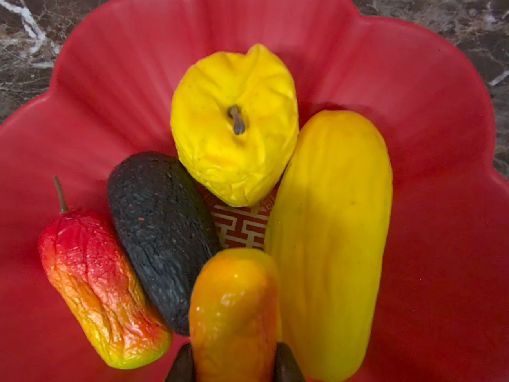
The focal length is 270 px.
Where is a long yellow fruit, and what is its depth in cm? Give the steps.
Location: (326, 230)
Endpoints: (265, 235), (382, 254)
Size in the image = sqrt((382 - 265)**2 + (254 - 235)**2) = 119 px
Real size ~ 5.1 cm
Distance from the camera = focal length * real size / size in the image = 270 * 5.1 / 119 = 11.6 cm
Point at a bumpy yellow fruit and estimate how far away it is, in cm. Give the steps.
Location: (235, 127)
Endpoints: (174, 141), (298, 116)
Size in the image = sqrt((298 - 174)**2 + (141 - 116)**2) = 126 px
Real size ~ 5.4 cm
Distance from the camera = focal length * real size / size in the image = 270 * 5.4 / 126 = 11.6 cm
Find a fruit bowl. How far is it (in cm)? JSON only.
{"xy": [465, 295], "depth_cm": 11.8}
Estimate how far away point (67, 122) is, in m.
0.146
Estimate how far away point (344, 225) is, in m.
0.112
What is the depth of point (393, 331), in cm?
13.1
